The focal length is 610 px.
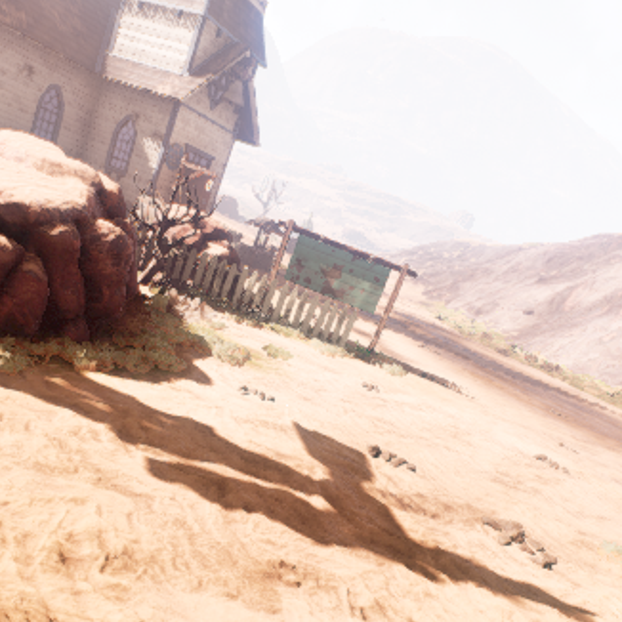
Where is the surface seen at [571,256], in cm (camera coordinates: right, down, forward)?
(2393, -447, 5990)

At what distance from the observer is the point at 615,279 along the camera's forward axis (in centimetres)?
5173

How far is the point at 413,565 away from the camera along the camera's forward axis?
192 inches

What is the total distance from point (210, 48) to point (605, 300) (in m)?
32.9

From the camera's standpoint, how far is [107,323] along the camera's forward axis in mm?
7893

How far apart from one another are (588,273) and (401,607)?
182 feet

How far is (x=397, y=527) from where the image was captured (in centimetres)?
556

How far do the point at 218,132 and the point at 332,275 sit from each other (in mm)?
13465

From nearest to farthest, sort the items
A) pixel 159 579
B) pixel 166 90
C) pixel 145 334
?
pixel 159 579, pixel 145 334, pixel 166 90

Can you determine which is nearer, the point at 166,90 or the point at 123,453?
the point at 123,453

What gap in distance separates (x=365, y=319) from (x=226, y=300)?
443 inches

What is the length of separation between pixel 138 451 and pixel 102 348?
8.70ft

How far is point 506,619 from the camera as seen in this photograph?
4.58 metres

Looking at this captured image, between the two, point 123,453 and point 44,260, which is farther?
point 44,260

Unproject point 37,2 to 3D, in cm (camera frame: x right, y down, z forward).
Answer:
(-973, -1061, 2278)

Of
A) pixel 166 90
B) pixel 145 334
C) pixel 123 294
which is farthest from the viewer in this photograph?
pixel 166 90

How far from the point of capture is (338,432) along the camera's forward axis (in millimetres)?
7831

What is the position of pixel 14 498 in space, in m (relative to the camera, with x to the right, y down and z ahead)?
(-1.88, 1.19, 3.61)

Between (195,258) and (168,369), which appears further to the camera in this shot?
(195,258)

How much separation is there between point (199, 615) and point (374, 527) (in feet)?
7.82

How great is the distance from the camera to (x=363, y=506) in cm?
572

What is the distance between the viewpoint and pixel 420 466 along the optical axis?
305 inches

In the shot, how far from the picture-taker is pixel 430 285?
6153 centimetres
